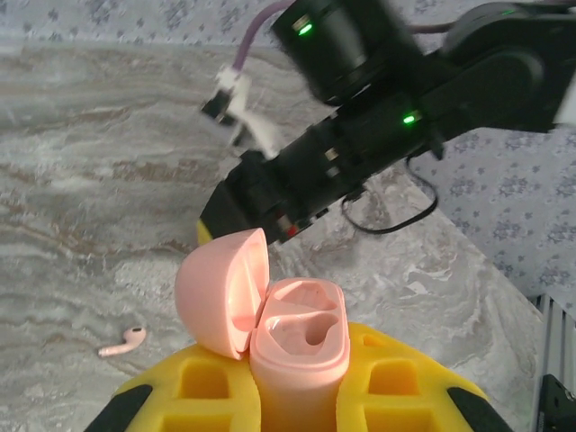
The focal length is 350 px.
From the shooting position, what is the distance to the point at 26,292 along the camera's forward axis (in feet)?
0.817

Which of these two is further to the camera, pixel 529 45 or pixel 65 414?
pixel 65 414

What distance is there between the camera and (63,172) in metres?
0.321

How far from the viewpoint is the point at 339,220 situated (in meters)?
0.483

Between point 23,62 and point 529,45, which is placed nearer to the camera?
point 529,45

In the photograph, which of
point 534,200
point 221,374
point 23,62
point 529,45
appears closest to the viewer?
point 221,374

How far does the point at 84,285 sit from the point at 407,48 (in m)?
0.283

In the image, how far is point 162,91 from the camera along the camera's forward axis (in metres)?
0.465

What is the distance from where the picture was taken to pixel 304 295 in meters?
0.095

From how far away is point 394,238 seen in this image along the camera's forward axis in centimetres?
52.3

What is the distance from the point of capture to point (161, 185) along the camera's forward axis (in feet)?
1.207

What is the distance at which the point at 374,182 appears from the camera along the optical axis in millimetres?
595

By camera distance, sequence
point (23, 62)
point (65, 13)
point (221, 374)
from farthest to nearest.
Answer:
1. point (65, 13)
2. point (23, 62)
3. point (221, 374)

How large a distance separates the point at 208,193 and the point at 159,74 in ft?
0.700

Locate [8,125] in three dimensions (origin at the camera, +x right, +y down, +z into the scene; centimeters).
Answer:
(-26.2, -8.4, 32.2)

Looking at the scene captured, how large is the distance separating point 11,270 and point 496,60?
0.339 metres

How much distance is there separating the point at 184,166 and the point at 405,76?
0.880ft

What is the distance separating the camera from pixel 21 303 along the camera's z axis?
0.799 feet

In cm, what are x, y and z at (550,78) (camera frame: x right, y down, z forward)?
(13.6, -7.3, 18.4)

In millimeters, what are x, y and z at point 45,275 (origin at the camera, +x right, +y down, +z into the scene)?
(-185, 44, 262)

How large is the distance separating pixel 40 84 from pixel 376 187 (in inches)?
18.55

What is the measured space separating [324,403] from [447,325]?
17.92 inches

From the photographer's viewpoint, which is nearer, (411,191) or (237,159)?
(237,159)
